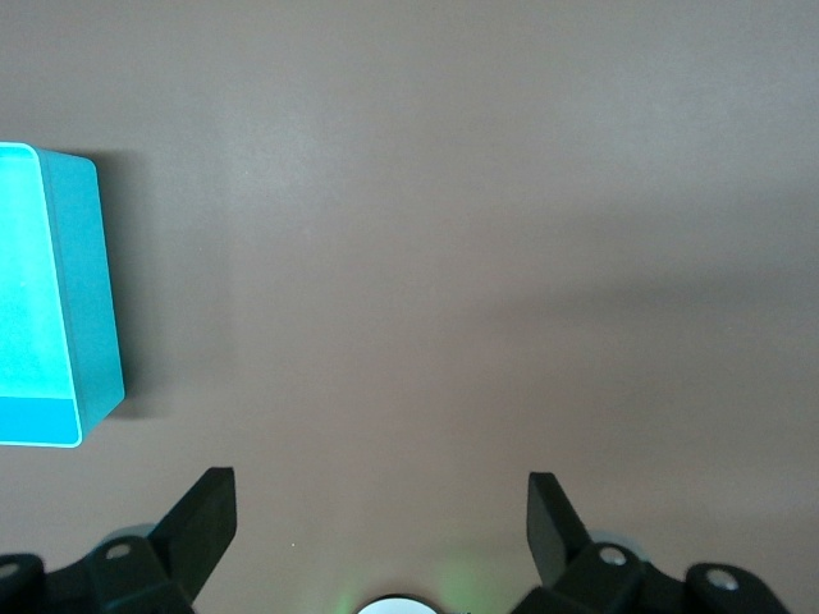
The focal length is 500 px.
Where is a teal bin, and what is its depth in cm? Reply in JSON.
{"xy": [41, 383], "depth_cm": 63.5}
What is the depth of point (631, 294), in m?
0.590
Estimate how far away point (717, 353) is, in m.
0.605
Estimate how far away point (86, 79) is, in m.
0.544
